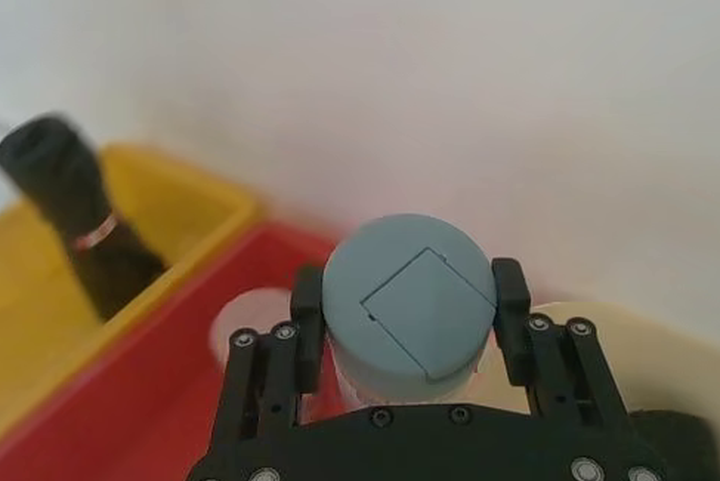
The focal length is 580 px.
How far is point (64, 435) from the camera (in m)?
0.31
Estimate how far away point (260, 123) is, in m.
0.39
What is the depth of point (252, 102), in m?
0.38
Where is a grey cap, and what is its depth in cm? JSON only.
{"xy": [408, 310], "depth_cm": 15.8}
